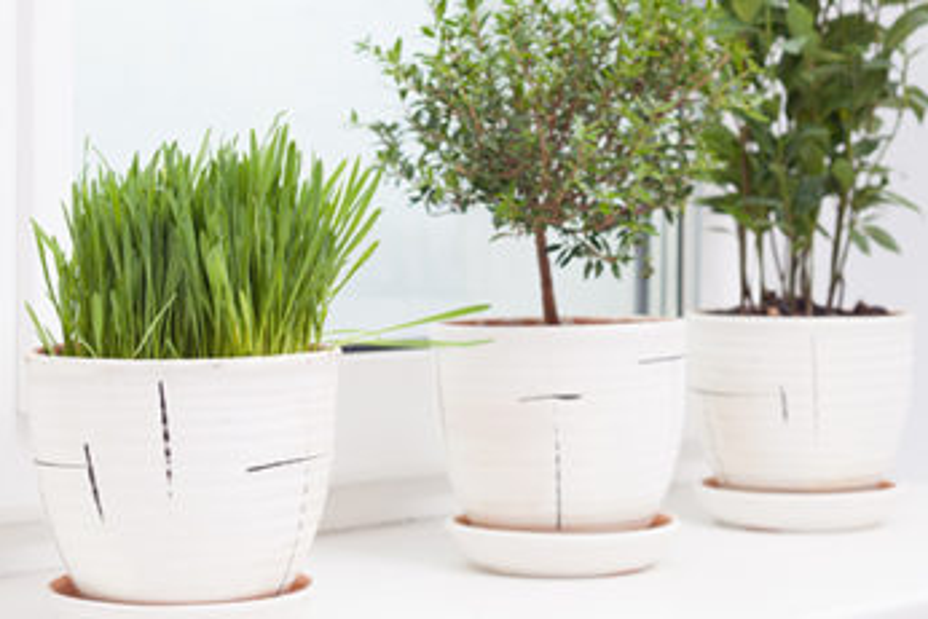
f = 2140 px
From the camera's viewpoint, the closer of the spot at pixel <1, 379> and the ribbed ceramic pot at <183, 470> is the ribbed ceramic pot at <183, 470>.
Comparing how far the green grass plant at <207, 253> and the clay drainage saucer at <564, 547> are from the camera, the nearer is the green grass plant.
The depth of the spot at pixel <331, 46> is 52.8 inches.
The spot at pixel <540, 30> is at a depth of 46.2 inches.
